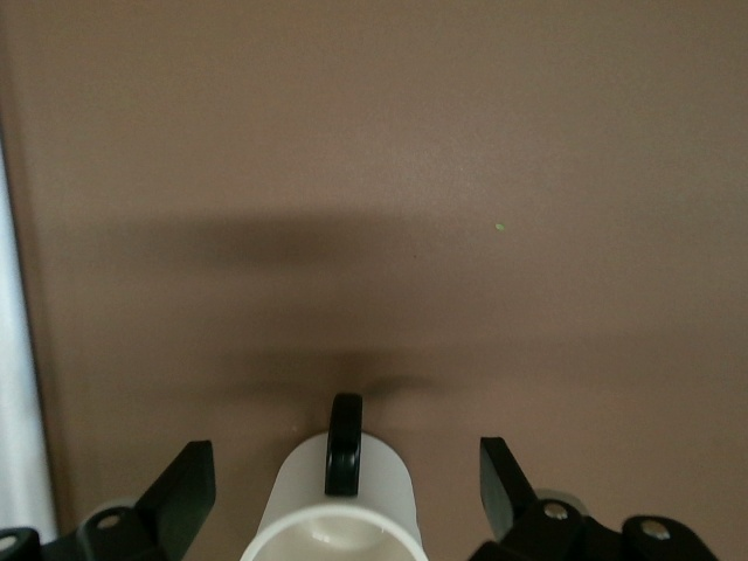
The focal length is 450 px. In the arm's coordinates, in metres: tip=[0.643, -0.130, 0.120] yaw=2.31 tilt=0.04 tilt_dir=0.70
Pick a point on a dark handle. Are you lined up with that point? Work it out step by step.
Dark handle: at (344, 437)
Where the gripper would land: (357, 350)
Gap right in the picture ≈ -0.004 m
Gap up in the picture ≈ -0.029 m
Picture right, in the arm's axes = (cos(yaw), sin(yaw)) = (cos(2.31), sin(2.31)) = (-0.674, 0.739)
Picture up, in the arm's axes = (-sin(yaw), cos(yaw)) = (-0.739, -0.674)
Move = gap right × picture right + gap up × picture up = -0.004 × (-0.674, 0.739) + (-0.029) × (-0.739, -0.674) = (0.024, 0.017) m
Target = tip + move = (0.643, -0.130) + (0.024, 0.017) = (0.667, -0.113) m
Length of the move = √(0.024² + 0.017²) = 0.029 m
Lined up (within 0.02 m)? 0.029 ≥ 0.02, so no
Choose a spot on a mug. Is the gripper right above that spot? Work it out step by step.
Mug: at (341, 503)
Where the gripper would land: (357, 350)
Gap right in the picture ≈ -0.005 m
Gap up in the picture ≈ -0.052 m
Picture right, in the arm's axes = (cos(yaw), sin(yaw)) = (cos(2.31), sin(2.31)) = (-0.674, 0.739)
Picture up, in the arm's axes = (-sin(yaw), cos(yaw)) = (-0.739, -0.674)
Move = gap right × picture right + gap up × picture up = -0.005 × (-0.674, 0.739) + (-0.052) × (-0.739, -0.674) = (0.042, 0.031) m
Target = tip + move = (0.643, -0.130) + (0.042, 0.031) = (0.685, -0.099) m
Length of the move = √(0.042² + 0.031²) = 0.052 m
Lined up (within 0.02 m)? 0.052 ≥ 0.02, so no
